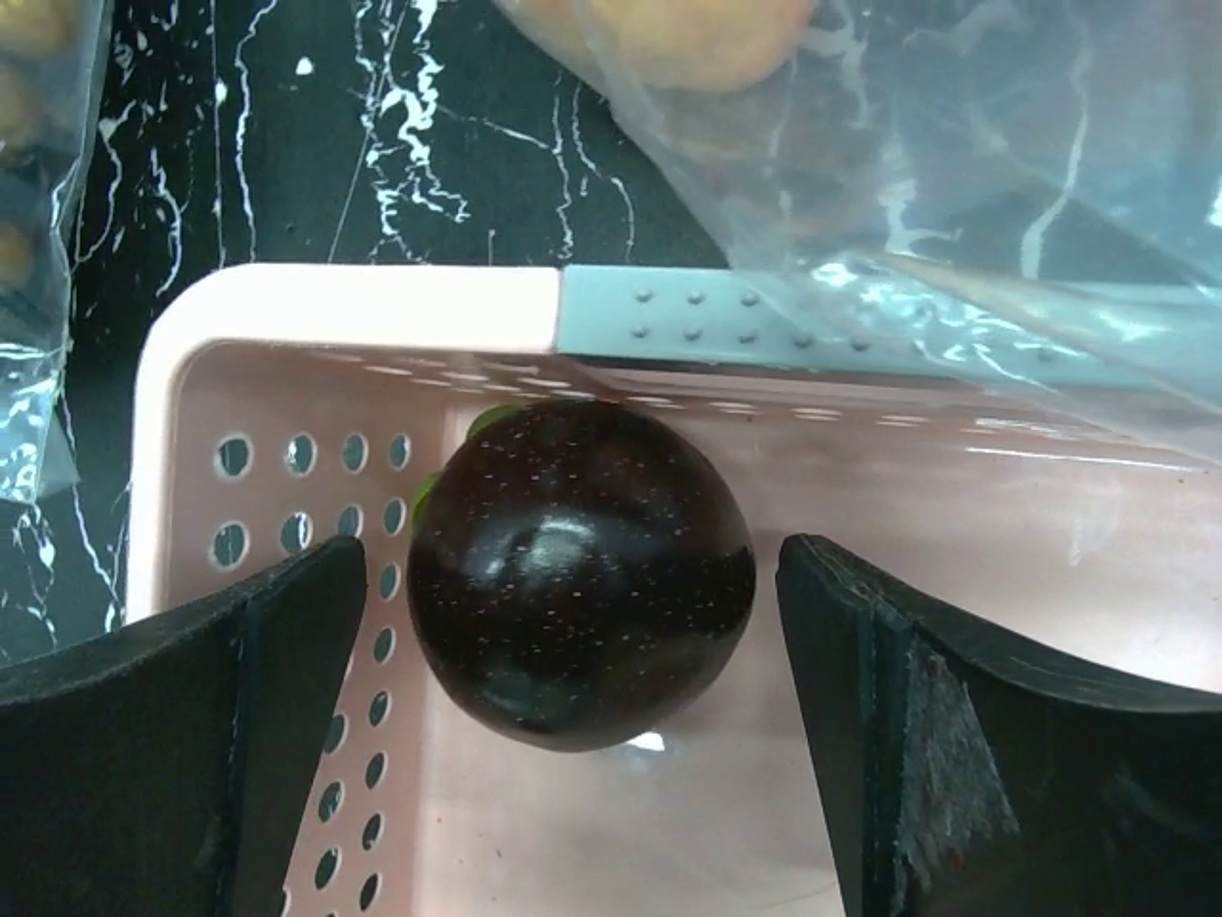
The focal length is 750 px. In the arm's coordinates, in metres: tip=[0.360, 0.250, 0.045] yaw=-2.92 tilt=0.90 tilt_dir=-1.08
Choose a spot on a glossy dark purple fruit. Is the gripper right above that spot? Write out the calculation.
Glossy dark purple fruit: pixel (583, 562)
Where the gripper would land: (571, 550)
Error right in the image: about 0.012 m
Error up in the image: about 0.002 m
Image right, in the arm's axes = (cos(yaw), sin(yaw)) = (cos(-2.92), sin(-2.92)) = (-0.976, -0.220)
Image up, in the arm's axes = (-sin(yaw), cos(yaw)) = (0.220, -0.976)
Move = error right * image right + error up * image up = 0.012 * (-0.976, -0.220) + 0.002 * (0.220, -0.976) = (-0.011, -0.005) m
Goal = tip + move = (0.360, 0.250) + (-0.011, -0.005) = (0.349, 0.245) m
Length of the move = sqrt((-0.011)^2 + (-0.005)^2) = 0.012 m
Lined up (within 0.02 m)? 0.012 < 0.02, so yes
